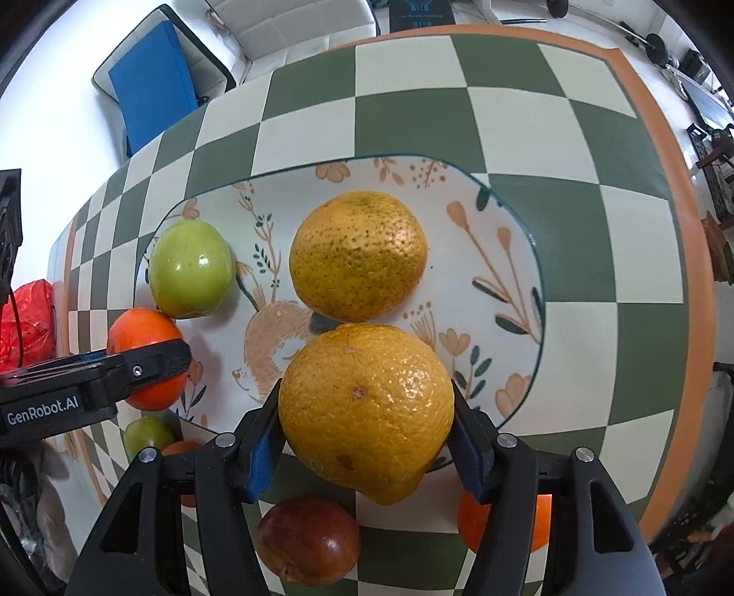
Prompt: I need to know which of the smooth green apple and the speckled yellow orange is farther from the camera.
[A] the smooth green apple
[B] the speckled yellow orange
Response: [A] the smooth green apple

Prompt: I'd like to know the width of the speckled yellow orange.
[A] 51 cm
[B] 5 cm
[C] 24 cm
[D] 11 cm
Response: [B] 5 cm

